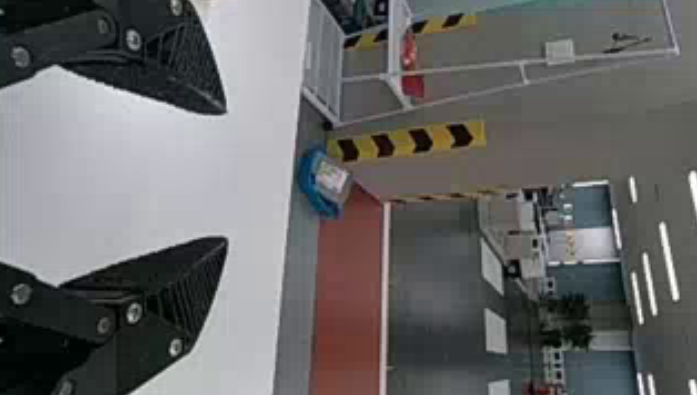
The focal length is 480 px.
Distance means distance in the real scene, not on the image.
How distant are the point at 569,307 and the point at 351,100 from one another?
13979mm

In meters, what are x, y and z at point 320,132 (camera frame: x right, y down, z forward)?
(-0.133, -0.329, 2.418)

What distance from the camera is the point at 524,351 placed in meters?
10.734

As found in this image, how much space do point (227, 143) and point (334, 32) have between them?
7.144ft

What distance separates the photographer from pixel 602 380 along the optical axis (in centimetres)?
1366.5

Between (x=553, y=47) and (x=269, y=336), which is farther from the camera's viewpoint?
(x=553, y=47)

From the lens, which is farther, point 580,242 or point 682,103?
point 580,242

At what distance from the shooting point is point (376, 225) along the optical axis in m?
3.084

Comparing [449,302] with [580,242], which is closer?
[449,302]

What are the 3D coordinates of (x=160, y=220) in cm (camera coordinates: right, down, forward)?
(-14.3, 1.7, 38.7)

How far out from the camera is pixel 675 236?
6970mm

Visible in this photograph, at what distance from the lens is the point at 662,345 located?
890.0cm

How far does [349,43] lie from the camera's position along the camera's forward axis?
8.601 feet

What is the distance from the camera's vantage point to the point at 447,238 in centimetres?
493.4

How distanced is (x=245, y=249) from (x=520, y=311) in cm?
1131.1

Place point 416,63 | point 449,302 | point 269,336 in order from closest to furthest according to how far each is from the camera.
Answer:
1. point 269,336
2. point 416,63
3. point 449,302

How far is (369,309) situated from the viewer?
2.870m

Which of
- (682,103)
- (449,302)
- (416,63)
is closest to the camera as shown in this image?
(682,103)

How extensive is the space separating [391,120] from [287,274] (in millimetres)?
869

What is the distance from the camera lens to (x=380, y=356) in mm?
2973

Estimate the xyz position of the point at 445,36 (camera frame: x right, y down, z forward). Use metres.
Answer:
(0.491, -0.818, 2.372)

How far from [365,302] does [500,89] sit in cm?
146.1

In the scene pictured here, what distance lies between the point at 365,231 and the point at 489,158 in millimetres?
915
